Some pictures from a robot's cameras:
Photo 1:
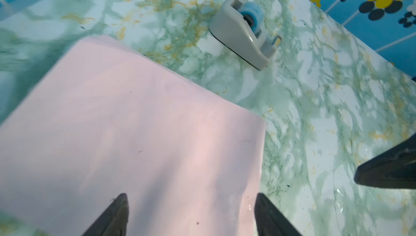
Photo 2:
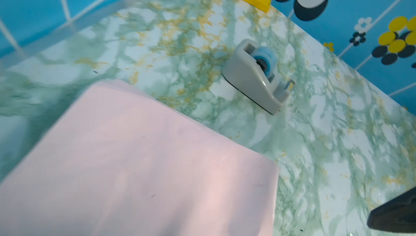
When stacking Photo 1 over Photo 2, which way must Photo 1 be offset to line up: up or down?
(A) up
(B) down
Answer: B
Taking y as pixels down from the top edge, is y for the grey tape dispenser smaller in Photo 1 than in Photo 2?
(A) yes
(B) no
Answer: A
